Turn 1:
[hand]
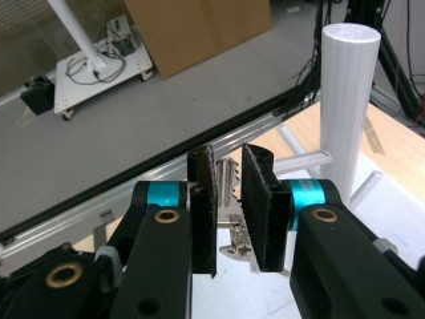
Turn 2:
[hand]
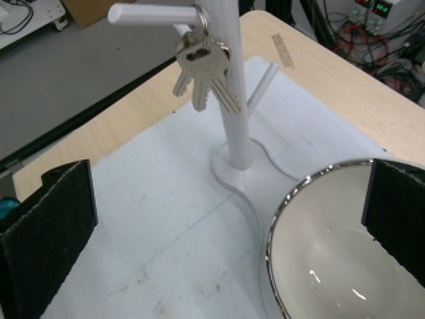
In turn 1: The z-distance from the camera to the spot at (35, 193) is 4.6 ft.
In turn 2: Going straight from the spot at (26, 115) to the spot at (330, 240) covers 4.6 ft.
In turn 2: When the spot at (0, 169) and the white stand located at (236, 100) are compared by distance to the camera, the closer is the white stand located at (236, 100).
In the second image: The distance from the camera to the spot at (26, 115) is 4.1 ft.
